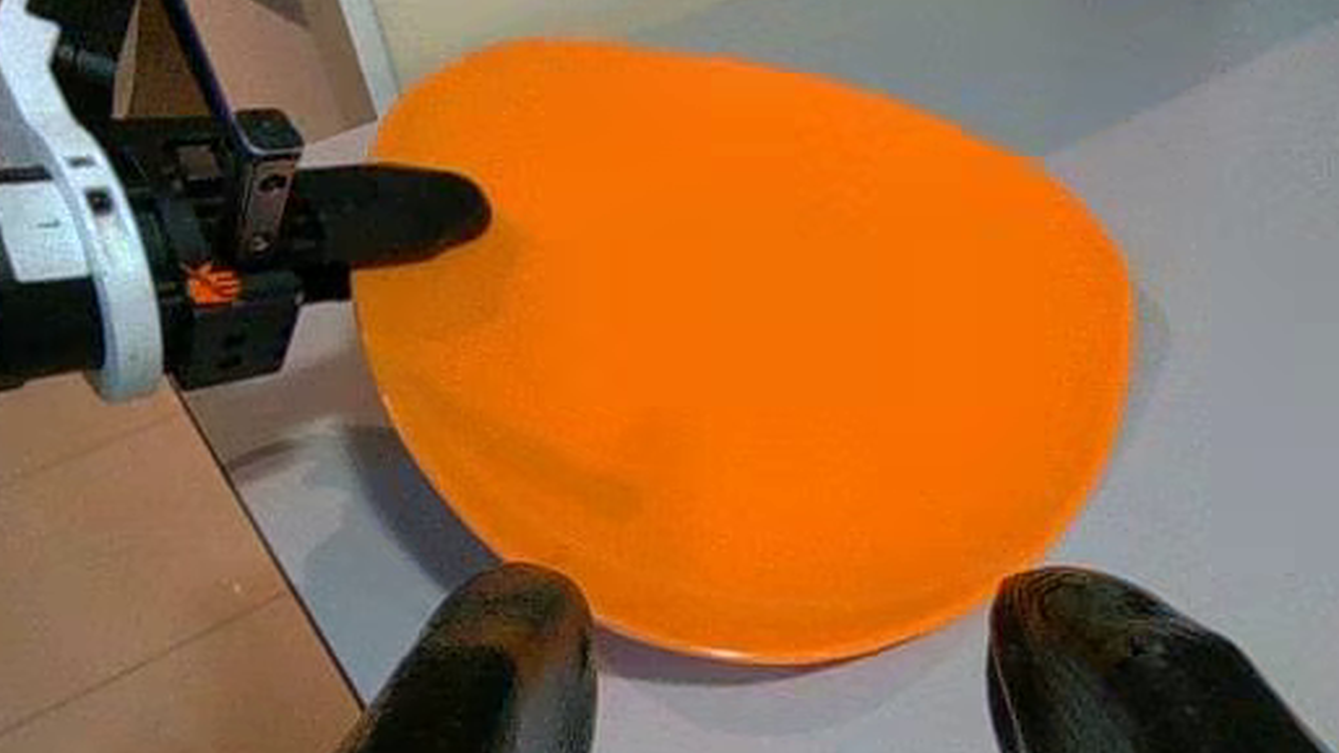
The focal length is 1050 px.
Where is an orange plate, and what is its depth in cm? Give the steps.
Position in the image: (772, 363)
Endpoints: (357, 301), (1116, 420)
Span in pixels = sqrt((1116 - 357)^2 + (420 - 301)^2) = 768 px
Real span ≈ 20.0 cm
Distance from the camera = focal length * real span / span in pixels = 1050 * 20.0 / 768 = 27.3 cm
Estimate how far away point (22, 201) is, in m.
0.220
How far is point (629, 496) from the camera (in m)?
0.274
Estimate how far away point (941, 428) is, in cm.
29.0
